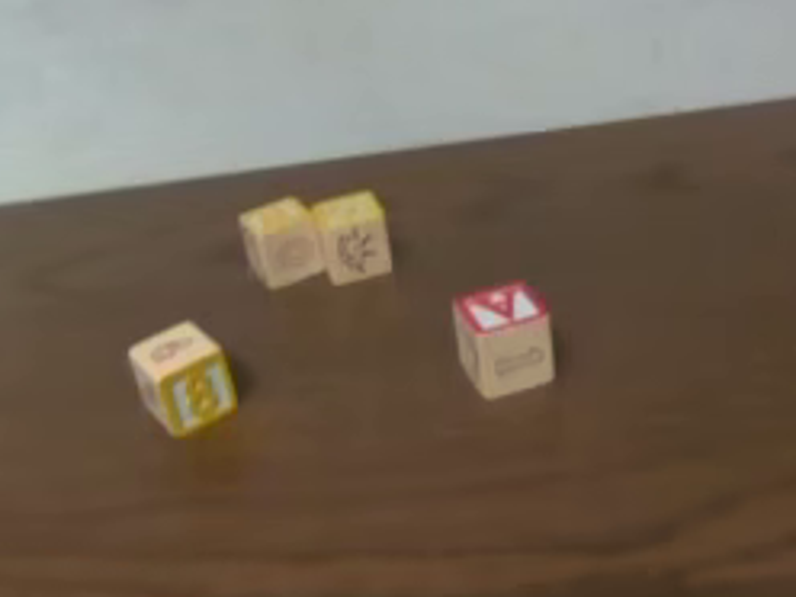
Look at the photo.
Name the side of the cube located at column 351, row 216 where the block located at column 181, row 361 isn't, right or left.
Answer:
right
To slide the cube located at column 351, row 216 until it touches the block located at column 181, row 361, which way, right or left, must the cube located at column 351, row 216 be pushed as seen in the image?
Answer:
left
After turning the picture upside down, would the block located at column 181, row 361 end up nearer the top edge than the cube located at column 351, row 216?
Answer:
yes
If you scatter-plot the objects' pixel coordinates on matplotlib's default y-up axes without inverting them, which of the cube located at column 351, row 216 or the block located at column 181, row 361 is plotted higher?
Answer:
the block
